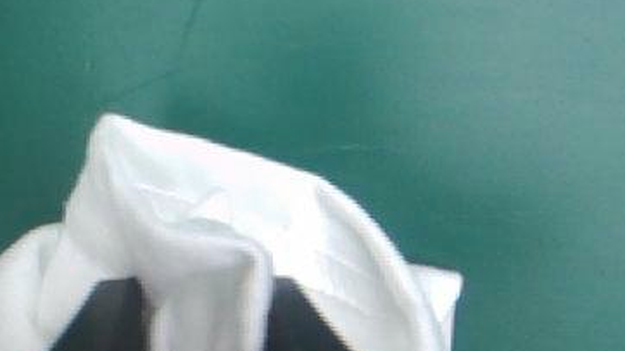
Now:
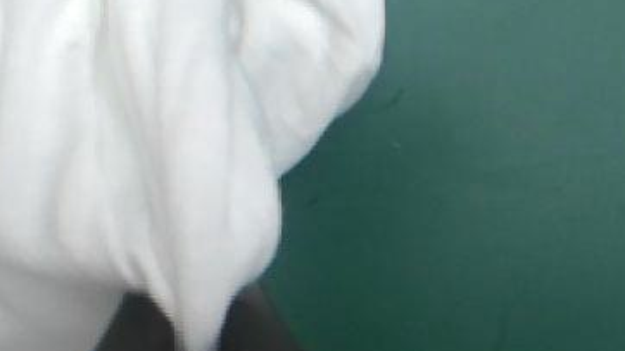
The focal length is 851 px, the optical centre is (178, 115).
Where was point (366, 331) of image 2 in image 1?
out of view
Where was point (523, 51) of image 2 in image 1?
out of view
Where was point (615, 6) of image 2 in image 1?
out of view
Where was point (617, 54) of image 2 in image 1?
out of view
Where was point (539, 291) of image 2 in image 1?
out of view
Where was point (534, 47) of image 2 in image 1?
out of view
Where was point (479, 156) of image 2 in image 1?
out of view
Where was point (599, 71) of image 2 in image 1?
out of view
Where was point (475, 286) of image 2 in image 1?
out of view
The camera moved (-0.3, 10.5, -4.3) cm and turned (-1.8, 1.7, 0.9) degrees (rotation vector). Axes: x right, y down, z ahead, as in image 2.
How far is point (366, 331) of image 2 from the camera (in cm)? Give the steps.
In image 1: out of view, so can't triangulate
Estimated depth ~ 23.1 cm
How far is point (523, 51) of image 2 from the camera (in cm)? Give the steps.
In image 1: out of view, so can't triangulate
Estimated depth ~ 21.2 cm
